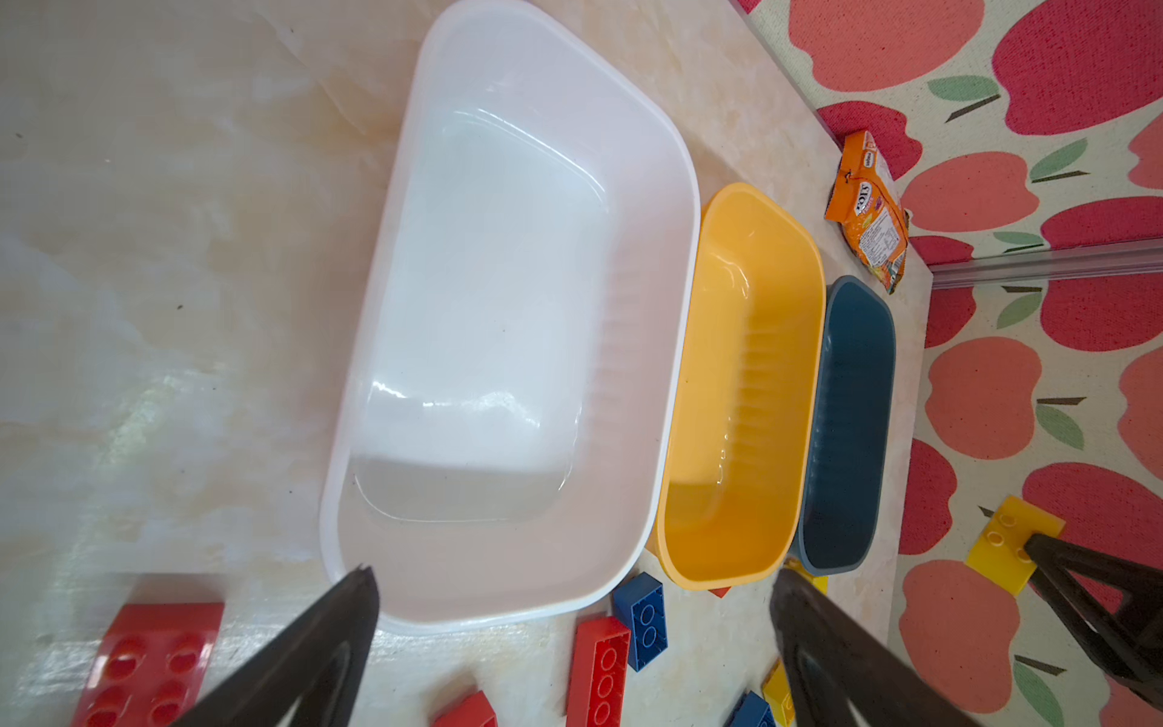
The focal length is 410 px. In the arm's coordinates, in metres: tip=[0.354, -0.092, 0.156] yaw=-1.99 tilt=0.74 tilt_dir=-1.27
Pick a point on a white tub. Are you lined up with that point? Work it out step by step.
White tub: at (494, 473)
Spot straight below the gripper: (412, 460)
Offset right in the image ≈ 0.046 m
Offset up in the image ≈ -0.014 m
Image right, in the arm's axes = (cos(yaw), sin(yaw)) = (cos(-1.99), sin(-1.99)) = (-0.407, -0.913)
Image up, in the arm's axes = (-sin(yaw), cos(yaw)) = (0.913, -0.407)
Move = offset right × image right + offset up × image up = 0.046 × (-0.407, -0.913) + (-0.014) × (0.913, -0.407) = (-0.032, -0.036) m
Goal = tip + move = (0.354, -0.092) + (-0.032, -0.036) = (0.322, -0.128) m
Length of the move = √((-0.032)² + (-0.036)²) = 0.048 m
Lined up (within 0.02 m)? 0.048 ≥ 0.02, so no
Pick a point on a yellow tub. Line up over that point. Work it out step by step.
Yellow tub: at (736, 455)
Spot straight below the gripper: (412, 460)
Offset right in the image ≈ 0.271 m
Offset up in the image ≈ -0.034 m
Image right, in the arm's axes = (cos(yaw), sin(yaw)) = (cos(-1.99), sin(-1.99)) = (-0.407, -0.913)
Image up, in the arm's axes = (-sin(yaw), cos(yaw)) = (0.913, -0.407)
Move = offset right × image right + offset up × image up = 0.271 × (-0.407, -0.913) + (-0.034) × (0.913, -0.407) = (-0.141, -0.234) m
Goal = tip + move = (0.354, -0.092) + (-0.141, -0.234) = (0.213, -0.326) m
Length of the move = √((-0.141)² + (-0.234)²) = 0.273 m
Lined up already (within 0.02 m)? 0.273 ≥ 0.02, so no
